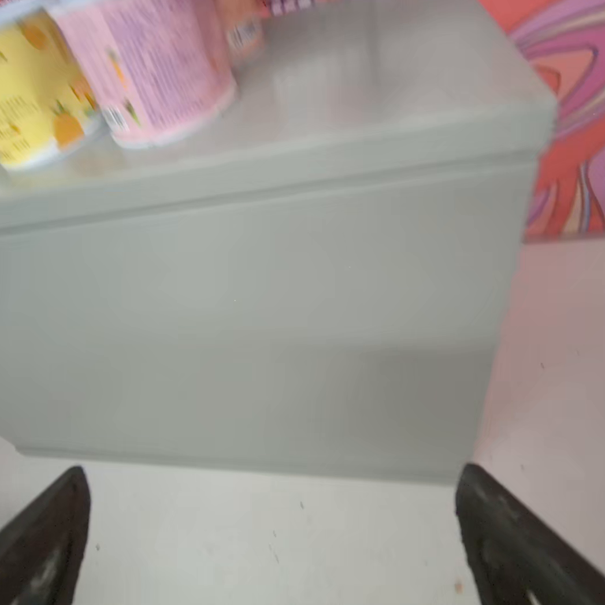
What is the lateral distance, with direction, from the gripper tips to the pink can near 136,18? Round it. Say it as you would aloud. -> Left: five centimetres.
Give the distance from the end effector fingertips to the barcode near 113,117. Round it. Say it as you would aloud. -> Seventeen centimetres.
What's the remaining forward stroke to the pink can near 136,18? Round it. Say it as you would aloud. -> Thirteen centimetres.
